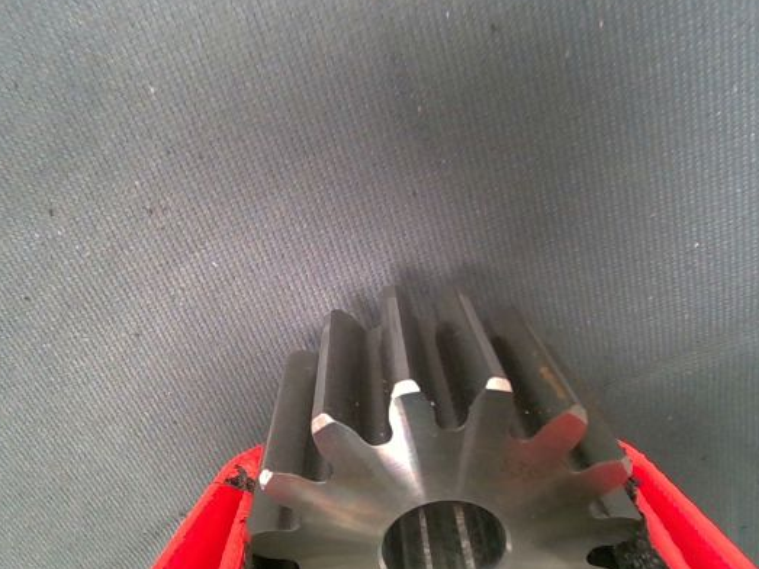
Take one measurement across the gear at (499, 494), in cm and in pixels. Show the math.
Real size ≈ 4.8 cm
Edge pixels: (267, 443), (635, 525)
Apparent size = √((635 − 267)² + (525 − 443)²) = 377 px
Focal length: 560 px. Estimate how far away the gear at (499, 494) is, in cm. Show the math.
Depth = focal length × real size / apparent size = 560 × 4.8 / 377 = 7.1 cm
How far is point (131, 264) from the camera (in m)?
0.097
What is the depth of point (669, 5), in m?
0.082
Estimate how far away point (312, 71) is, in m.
0.083
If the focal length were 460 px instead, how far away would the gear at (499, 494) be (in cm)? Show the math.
Depth = focal length × real size / apparent size = 460 × 4.8 / 377 = 5.9 cm
